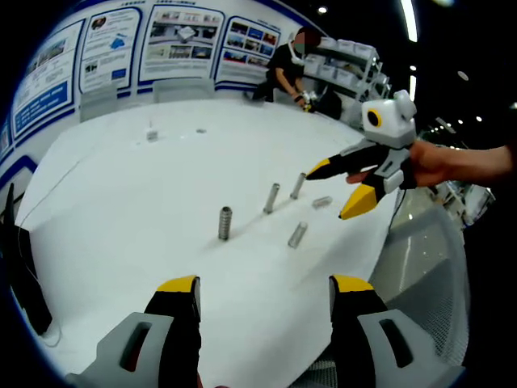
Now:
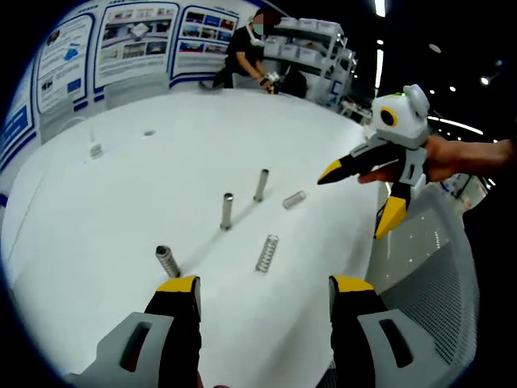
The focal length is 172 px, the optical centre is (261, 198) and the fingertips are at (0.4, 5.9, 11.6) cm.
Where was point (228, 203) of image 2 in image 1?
[275, 190]
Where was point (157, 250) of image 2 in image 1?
[222, 209]
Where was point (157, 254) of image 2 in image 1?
[221, 211]
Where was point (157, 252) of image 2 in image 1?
[223, 209]
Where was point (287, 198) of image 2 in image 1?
[316, 199]
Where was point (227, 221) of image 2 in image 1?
[270, 206]
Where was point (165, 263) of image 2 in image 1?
[224, 220]
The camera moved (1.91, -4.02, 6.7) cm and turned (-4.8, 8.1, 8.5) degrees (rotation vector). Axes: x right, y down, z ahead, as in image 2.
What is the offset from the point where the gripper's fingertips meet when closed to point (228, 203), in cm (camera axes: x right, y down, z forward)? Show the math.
Match in image 1: (275, 190)
Lens distortion: small
Without the rotation = (275, 190) rotated by (4.8, -8.1, -8.5) degrees = (248, 175)
Disparity in y = 175 − 203 = -28 px
Pixels from centre = 175 − 198 = -23 px
Depth = (focal length × move down − pixels from centre × move ahead) / disparity = (172 × (-4.02) − (-23) × 6.7) / (-28) = (-691.44 − (-154.1)) / (-28) = -537.34 / (-28) = 19.2 cm
Right of the camera = (x − centre x) × depth / focal length = (228 − 261) × 19.2 / 172 = -3.7 cm
Down from the camera = (y − centre y) × depth / focal length = (203 − 198) × 19.2 / 172 = 0.6 cm
From the fingertips = (right, down, depth) − fingertips = (-3.7, 0.6, 19.2) − (0.4, 5.9, 11.6) = (-4.1, -5.3, 7.6) cm
Would closing now pinch that exact spot? no
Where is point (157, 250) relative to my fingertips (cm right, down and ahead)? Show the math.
Match in image 1: (222, 209)
Lens distortion: too large to triangulate
Depth ≈ 12.6 cm
Right of the camera ≈ -9.2 cm
Down from the camera ≈ 4.7 cm
From the fingertips = (right, down, depth) − fingertips = (-9.2, 4.7, 12.6) − (0.4, 5.9, 11.6) = (-9.6, -1.2, 1.0) cm
Would closing now pinch that exact spot? no
